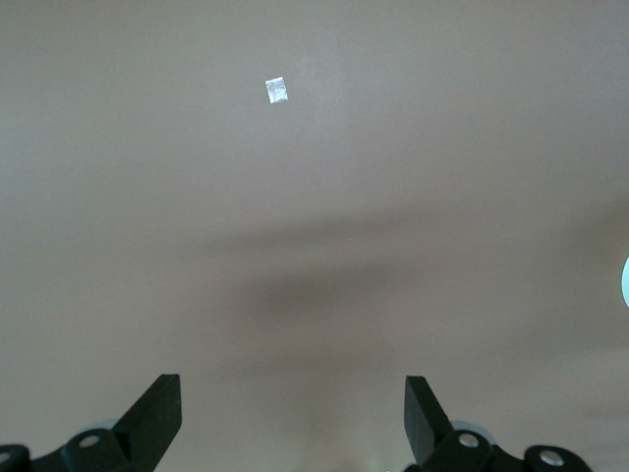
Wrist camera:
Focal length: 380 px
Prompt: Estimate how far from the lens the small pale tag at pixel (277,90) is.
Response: It's about 49.7 cm away.

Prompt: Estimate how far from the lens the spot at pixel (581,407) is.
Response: It's about 62.2 cm away.

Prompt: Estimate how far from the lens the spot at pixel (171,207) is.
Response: It's about 53.4 cm away.

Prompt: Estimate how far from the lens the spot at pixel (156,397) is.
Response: It's about 13.0 cm away.

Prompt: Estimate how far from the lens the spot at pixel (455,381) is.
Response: It's about 60.6 cm away.

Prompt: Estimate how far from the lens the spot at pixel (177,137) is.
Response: It's about 51.1 cm away.

